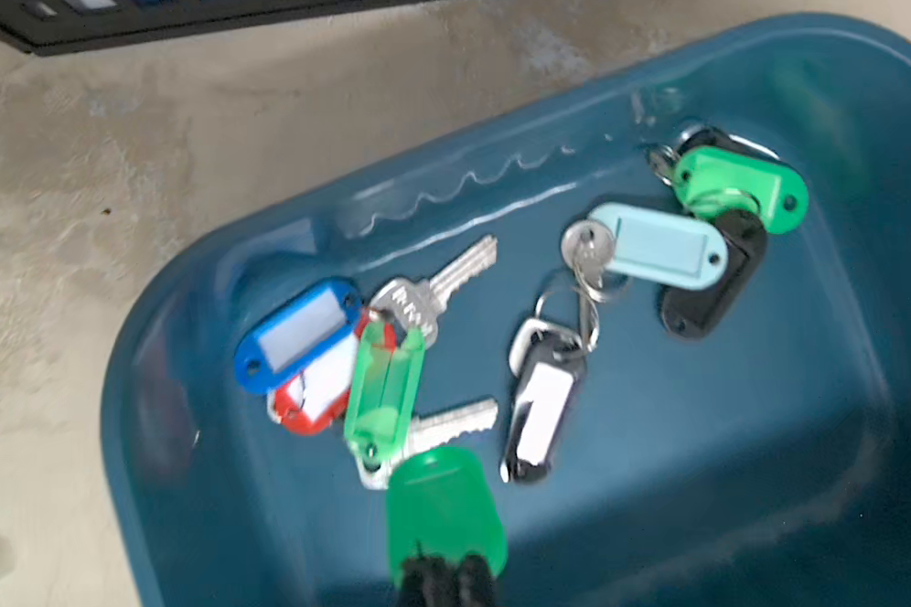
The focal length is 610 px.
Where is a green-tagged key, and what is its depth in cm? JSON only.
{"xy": [722, 180], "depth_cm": 21.0}
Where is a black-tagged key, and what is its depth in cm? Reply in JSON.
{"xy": [551, 375], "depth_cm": 21.0}
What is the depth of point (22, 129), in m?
0.22
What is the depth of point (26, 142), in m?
0.22
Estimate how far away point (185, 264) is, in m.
0.16
